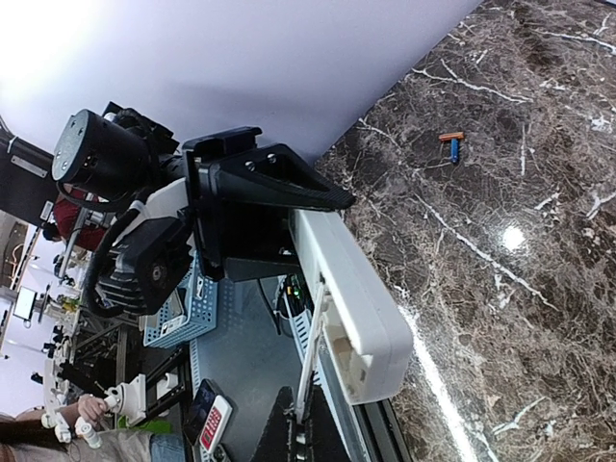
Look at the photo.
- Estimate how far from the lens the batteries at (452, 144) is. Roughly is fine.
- 18 inches
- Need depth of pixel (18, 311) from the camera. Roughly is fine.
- 93 inches
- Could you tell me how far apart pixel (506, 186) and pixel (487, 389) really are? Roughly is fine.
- 10 inches
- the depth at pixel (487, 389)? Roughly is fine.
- 12 inches
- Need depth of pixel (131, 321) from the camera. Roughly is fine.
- 124 inches
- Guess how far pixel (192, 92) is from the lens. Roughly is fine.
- 24 inches
